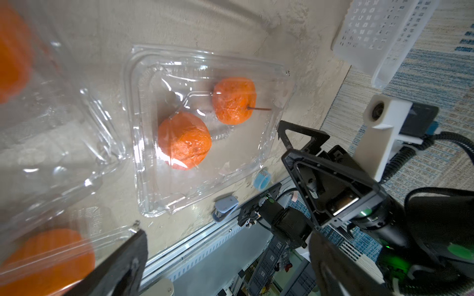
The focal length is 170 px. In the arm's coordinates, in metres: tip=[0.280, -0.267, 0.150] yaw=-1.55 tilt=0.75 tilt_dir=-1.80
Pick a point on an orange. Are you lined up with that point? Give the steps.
Orange: pixel (185, 142)
Where the gripper would land, going straight down: (145, 135)
Offset right in the picture ≈ 0.023 m
Offset up in the picture ≈ 0.003 m
Picture right, in the arm's axes = (cos(yaw), sin(yaw)) = (cos(-1.55), sin(-1.55)) = (0.021, -1.000)
Picture up, in the arm's axes = (-sin(yaw), cos(yaw)) = (1.000, 0.021)
Move = offset right · picture right + offset up · picture up = 0.023 · (0.021, -1.000) + 0.003 · (1.000, 0.021) = (0.003, -0.023) m
Goal = tip + move = (0.280, -0.267) + (0.003, -0.023) = (0.283, -0.290) m
Length of the move = √(0.003² + (-0.023)²) = 0.023 m
Lined up (within 0.02 m)? 0.023 ≥ 0.02, so no
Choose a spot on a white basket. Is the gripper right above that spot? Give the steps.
White basket: pixel (382, 27)
Where the gripper would land, going straight down: (145, 135)
Offset right in the picture ≈ 0.389 m
Offset up in the picture ≈ 0.078 m
Picture right, in the arm's axes = (cos(yaw), sin(yaw)) = (cos(-1.55), sin(-1.55)) = (0.021, -1.000)
Picture up, in the arm's axes = (-sin(yaw), cos(yaw)) = (1.000, 0.021)
Move = offset right · picture right + offset up · picture up = 0.389 · (0.021, -1.000) + 0.078 · (1.000, 0.021) = (0.086, -0.387) m
Goal = tip + move = (0.280, -0.267) + (0.086, -0.387) = (0.366, -0.654) m
Length of the move = √(0.086² + (-0.387)²) = 0.396 m
Lined up (within 0.02 m)? 0.396 ≥ 0.02, so no
